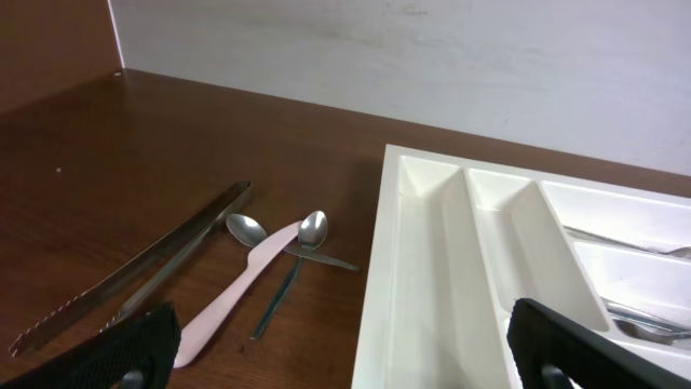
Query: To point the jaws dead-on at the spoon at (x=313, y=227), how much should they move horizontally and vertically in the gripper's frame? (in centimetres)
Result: 3.1 centimetres to the left, 10.0 centimetres down
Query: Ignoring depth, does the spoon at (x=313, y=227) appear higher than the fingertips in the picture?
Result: yes
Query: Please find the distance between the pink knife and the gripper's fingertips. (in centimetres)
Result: 19.8 centimetres
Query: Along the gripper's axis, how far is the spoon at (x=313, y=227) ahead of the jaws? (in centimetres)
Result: 21.2 centimetres
